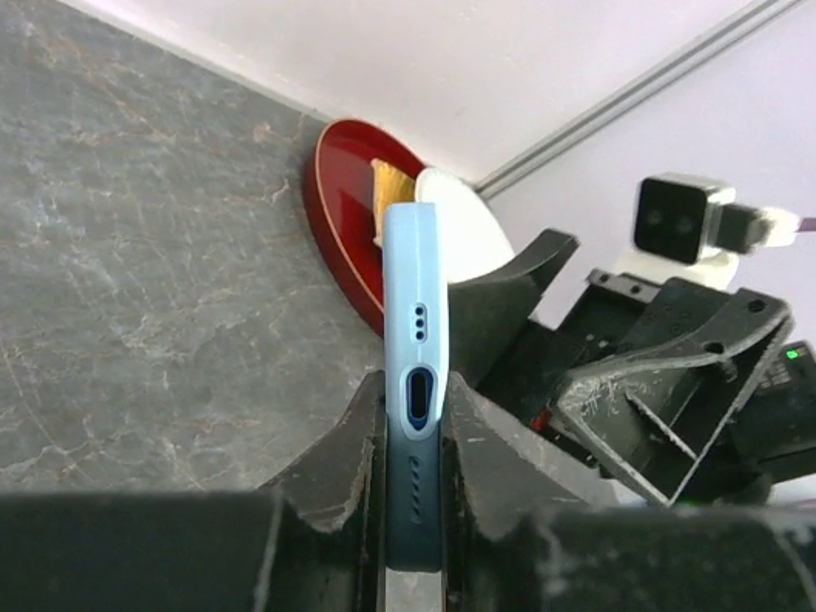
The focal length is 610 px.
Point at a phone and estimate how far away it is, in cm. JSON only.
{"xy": [418, 341], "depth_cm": 11.9}
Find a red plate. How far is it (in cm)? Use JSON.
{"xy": [340, 170], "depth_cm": 61.8}
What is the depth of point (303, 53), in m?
0.600
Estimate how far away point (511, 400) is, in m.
0.302
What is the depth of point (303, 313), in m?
0.483
